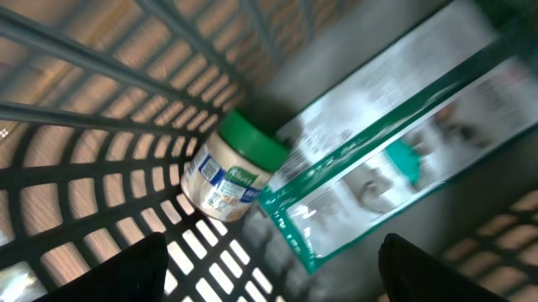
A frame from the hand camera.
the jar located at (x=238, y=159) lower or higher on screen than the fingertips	higher
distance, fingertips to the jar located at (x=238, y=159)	12 centimeters
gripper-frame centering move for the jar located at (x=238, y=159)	left by 2 centimeters, down by 3 centimeters
